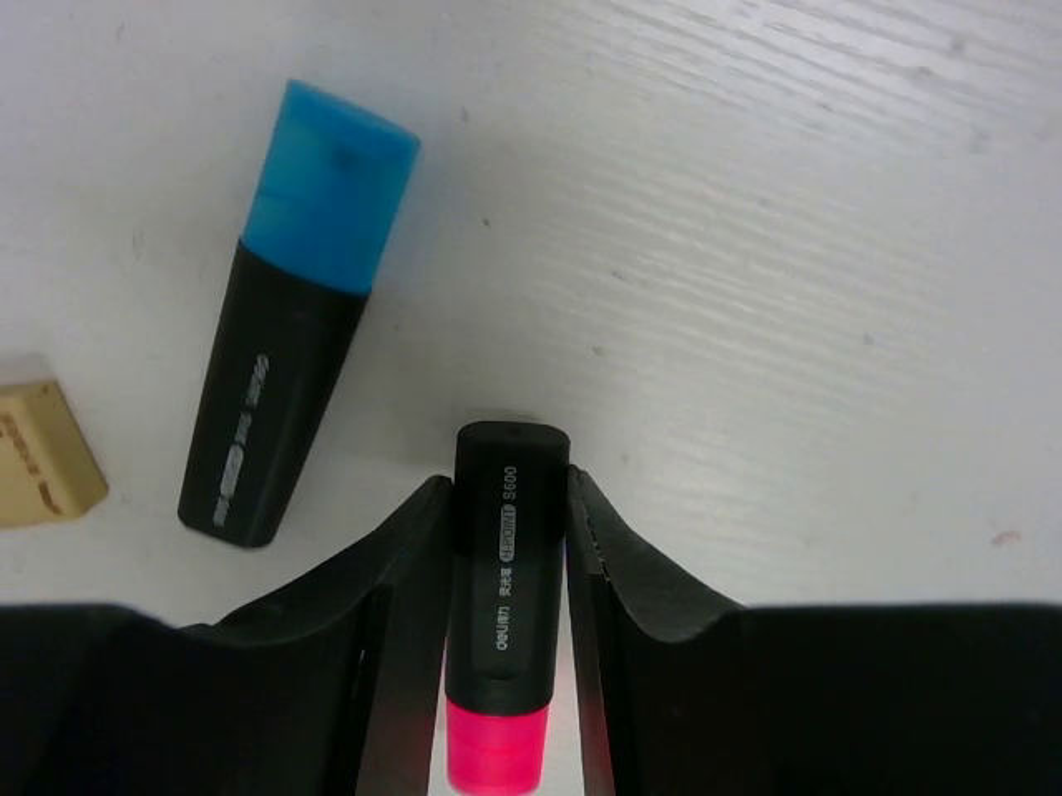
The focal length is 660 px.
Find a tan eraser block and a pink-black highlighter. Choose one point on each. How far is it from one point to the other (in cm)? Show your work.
Tan eraser block: at (53, 481), depth ≈ 15.0 cm
Pink-black highlighter: at (510, 471), depth ≈ 13.7 cm
Offset across the image ≈ 10.6 cm
Depth offset = 15.0 − 13.7 = 1.3 cm
Distance = √(offset across the image² + depth offset²) = √(10.6² + 1.3²) = 10.7 cm
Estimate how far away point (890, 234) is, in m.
0.137
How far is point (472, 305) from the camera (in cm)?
14.4
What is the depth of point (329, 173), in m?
0.119
